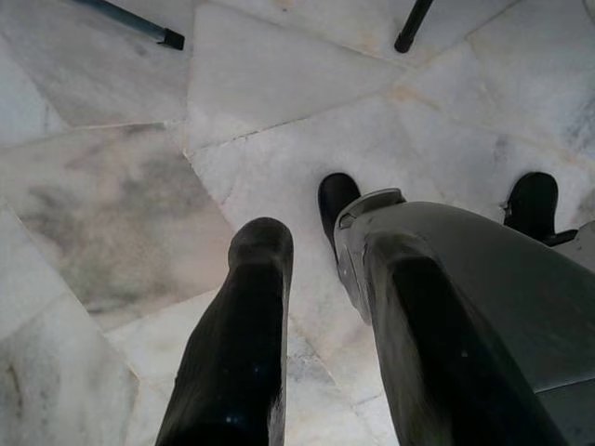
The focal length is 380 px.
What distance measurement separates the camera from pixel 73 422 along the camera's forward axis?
2.315ft

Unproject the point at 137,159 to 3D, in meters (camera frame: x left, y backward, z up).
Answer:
(0.261, -0.612, 0.103)

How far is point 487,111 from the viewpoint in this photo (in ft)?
1.923

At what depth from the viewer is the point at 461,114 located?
1.930 ft

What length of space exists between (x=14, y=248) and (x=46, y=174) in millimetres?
146

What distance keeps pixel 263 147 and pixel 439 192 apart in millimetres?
290

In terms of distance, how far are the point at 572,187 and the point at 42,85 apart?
856 millimetres

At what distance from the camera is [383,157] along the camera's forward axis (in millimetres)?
600

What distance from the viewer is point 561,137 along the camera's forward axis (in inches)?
23.20

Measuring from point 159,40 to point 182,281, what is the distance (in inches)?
14.83

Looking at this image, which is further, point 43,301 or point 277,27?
point 43,301

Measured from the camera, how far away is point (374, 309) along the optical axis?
0.305ft

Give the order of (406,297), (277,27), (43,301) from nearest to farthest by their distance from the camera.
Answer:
(406,297) < (277,27) < (43,301)

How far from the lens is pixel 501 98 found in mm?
583

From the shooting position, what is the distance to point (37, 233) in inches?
25.26

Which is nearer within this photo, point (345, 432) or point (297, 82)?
point (297, 82)

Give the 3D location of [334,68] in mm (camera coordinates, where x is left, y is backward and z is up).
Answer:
(-54, -581, 237)

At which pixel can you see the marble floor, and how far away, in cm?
(122,205), 62.6 cm
